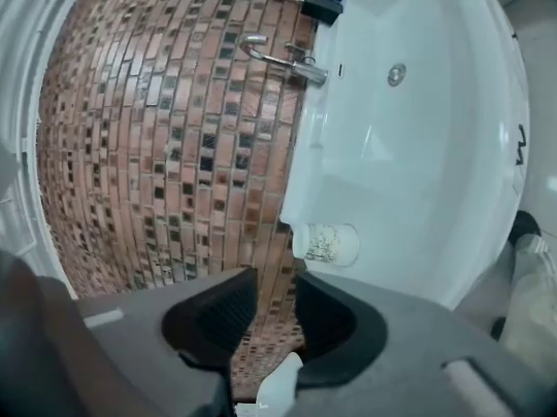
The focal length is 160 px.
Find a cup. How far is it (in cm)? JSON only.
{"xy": [327, 243], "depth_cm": 22.3}
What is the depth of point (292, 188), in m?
0.538
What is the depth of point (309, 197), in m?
0.458
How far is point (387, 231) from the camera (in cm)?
17.9
